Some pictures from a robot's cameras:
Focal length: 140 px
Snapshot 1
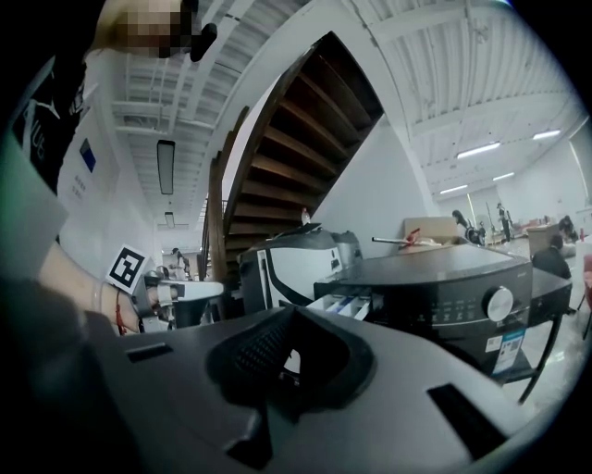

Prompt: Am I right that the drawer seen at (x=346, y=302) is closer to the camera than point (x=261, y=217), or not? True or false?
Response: true

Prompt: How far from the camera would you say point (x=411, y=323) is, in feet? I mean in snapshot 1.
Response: 0.7

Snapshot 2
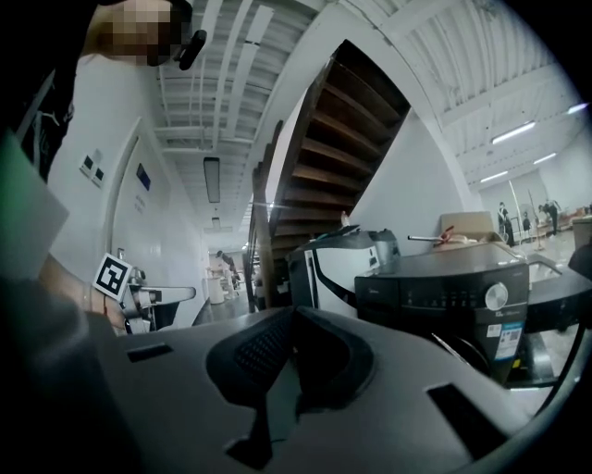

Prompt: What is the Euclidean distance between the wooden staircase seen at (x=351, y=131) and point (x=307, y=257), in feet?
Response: 4.7

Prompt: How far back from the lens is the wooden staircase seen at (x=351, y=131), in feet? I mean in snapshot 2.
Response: 4.1

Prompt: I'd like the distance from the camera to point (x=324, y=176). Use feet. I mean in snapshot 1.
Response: 6.0

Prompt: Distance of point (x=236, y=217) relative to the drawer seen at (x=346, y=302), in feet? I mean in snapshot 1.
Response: 4.8

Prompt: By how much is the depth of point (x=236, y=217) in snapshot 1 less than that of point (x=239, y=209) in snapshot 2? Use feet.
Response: 6.6

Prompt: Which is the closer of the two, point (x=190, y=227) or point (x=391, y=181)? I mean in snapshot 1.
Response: point (x=391, y=181)

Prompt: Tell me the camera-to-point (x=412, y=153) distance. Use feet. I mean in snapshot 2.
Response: 4.2

